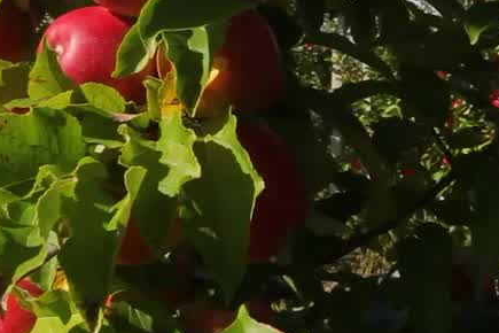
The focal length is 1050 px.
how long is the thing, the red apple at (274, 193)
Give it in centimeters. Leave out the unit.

6.2

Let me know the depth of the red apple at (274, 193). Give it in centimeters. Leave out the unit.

48.9

